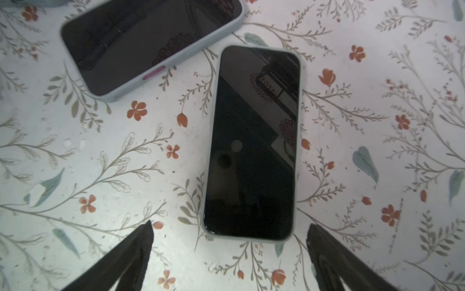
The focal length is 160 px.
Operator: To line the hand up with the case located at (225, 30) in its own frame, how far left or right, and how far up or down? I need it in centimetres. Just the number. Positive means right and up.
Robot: [-0.3, 10.5]
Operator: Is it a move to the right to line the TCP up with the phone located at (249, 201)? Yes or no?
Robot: Yes
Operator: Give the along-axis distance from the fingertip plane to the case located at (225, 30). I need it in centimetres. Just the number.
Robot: 11.1
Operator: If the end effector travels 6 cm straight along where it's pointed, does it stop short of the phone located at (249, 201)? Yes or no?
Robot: No
